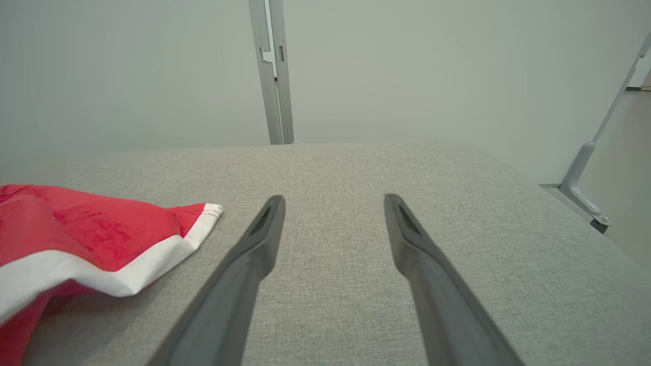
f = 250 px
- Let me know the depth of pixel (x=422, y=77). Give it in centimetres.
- 68.7 centimetres
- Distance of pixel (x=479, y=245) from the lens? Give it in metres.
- 0.247 metres
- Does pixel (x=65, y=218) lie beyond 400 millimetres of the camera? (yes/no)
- no
